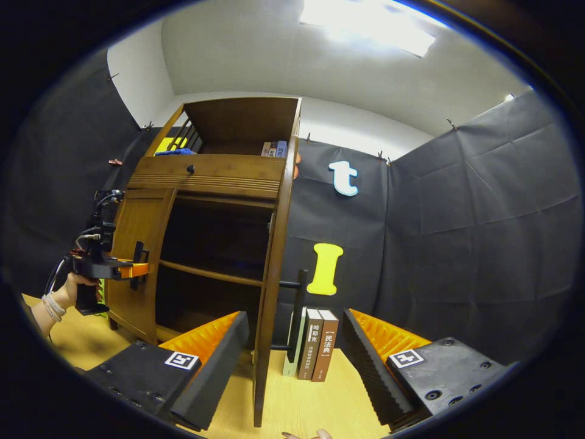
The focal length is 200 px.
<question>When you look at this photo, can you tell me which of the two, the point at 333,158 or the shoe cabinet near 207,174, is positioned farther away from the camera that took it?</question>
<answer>The point at 333,158 sits farther back.</answer>
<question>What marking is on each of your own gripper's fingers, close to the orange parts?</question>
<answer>Each has a square black-and-white marker printed on it.</answer>
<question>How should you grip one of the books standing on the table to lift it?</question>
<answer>Gently, squeezing both covers near the spine.</answer>
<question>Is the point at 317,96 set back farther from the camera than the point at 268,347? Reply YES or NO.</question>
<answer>YES</answer>
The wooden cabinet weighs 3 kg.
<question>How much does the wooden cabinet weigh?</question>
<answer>3 kg</answer>
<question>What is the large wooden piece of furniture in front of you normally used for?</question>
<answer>It is normally used for storing things on its shelves and behind its doors.</answer>
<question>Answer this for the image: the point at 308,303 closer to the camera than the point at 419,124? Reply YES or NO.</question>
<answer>YES</answer>
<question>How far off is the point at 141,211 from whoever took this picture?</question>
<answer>It's 46.4 centimeters away.</answer>
